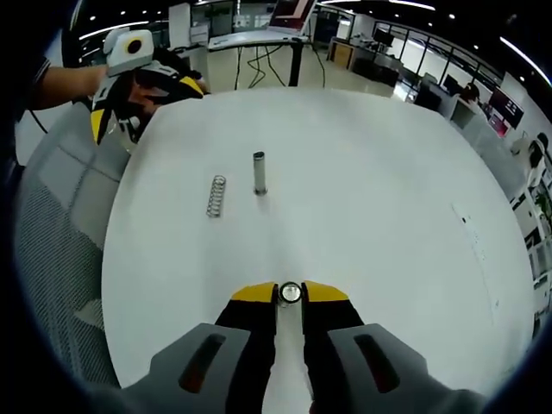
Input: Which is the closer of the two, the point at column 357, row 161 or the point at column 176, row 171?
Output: The point at column 176, row 171
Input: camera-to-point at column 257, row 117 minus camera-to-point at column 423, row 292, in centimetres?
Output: 17.1 cm
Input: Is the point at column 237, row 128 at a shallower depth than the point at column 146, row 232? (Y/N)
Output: N
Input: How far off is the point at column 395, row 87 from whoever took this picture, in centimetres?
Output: 344.2 cm
